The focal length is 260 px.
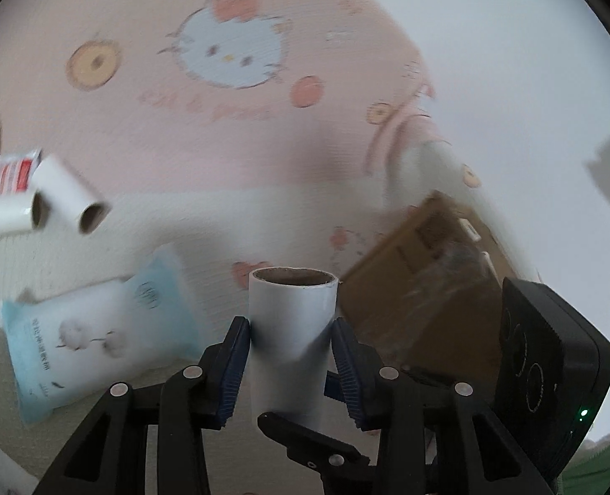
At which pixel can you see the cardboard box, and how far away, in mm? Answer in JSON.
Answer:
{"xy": [420, 297], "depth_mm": 253}

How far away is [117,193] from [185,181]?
0.10m

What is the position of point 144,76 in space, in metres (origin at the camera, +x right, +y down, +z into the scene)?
(-0.191, -0.212, 0.216)

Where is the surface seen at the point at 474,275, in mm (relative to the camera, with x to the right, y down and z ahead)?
(164, 25, 210)

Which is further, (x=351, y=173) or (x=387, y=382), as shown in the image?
(x=351, y=173)

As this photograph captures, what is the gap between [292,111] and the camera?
407 mm

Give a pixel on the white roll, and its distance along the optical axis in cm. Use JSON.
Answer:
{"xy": [292, 336], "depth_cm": 10.7}

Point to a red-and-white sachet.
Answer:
[13, 174]

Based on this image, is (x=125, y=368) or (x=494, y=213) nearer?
(x=125, y=368)

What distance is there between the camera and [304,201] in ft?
1.47

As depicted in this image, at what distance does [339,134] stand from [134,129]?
15.53 inches

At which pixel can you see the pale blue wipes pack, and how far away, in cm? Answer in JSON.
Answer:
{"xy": [90, 336], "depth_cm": 12.3}

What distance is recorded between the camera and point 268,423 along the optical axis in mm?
109

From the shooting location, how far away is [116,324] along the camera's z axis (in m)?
0.14

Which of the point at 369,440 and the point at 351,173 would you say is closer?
the point at 369,440

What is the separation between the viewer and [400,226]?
0.895 ft

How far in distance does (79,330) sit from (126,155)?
22.2 cm

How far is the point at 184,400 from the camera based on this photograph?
0.201 ft

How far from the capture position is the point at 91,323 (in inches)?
5.06

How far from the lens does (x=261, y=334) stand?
0.364 feet

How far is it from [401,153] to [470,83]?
1.149ft
